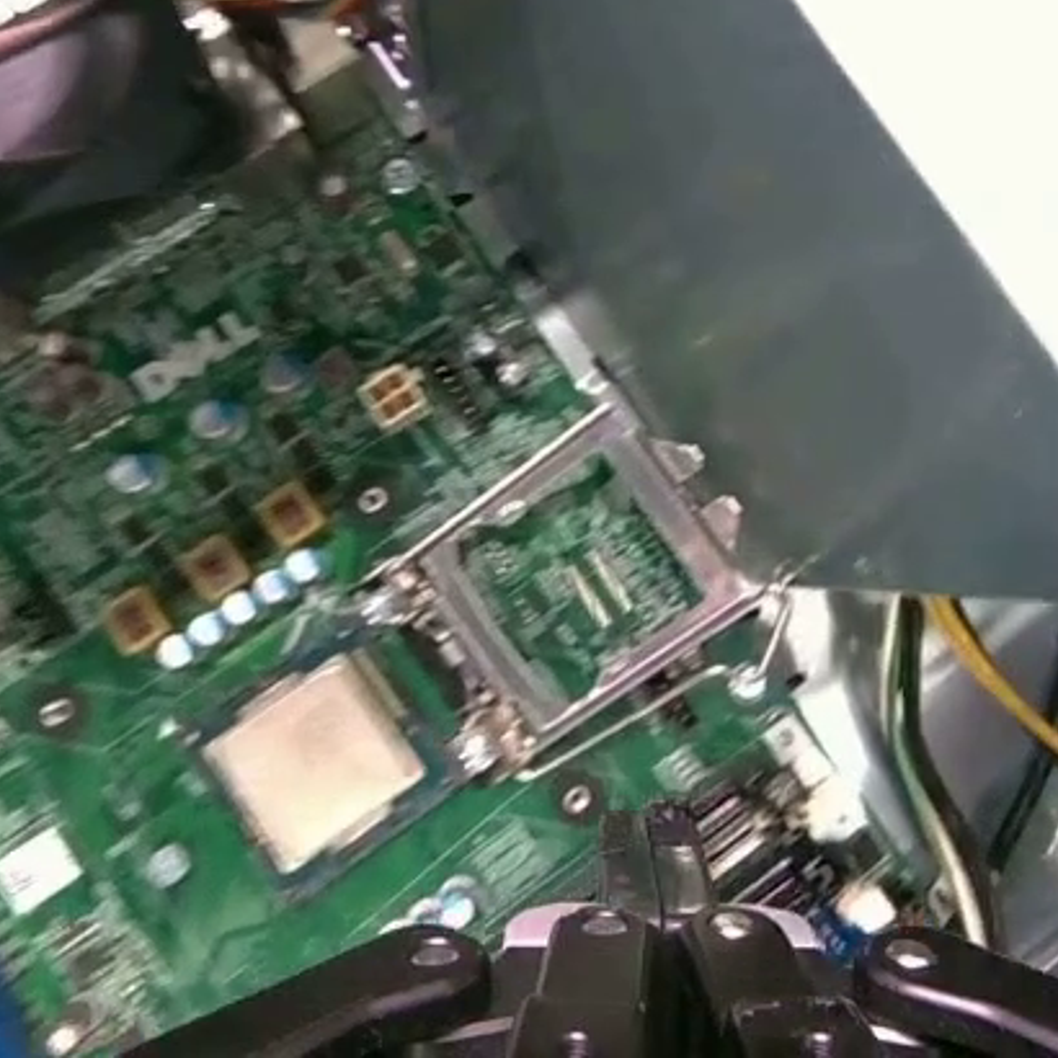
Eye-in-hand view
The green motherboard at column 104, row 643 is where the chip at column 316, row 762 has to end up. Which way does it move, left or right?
Left
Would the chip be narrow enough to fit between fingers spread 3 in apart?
Yes
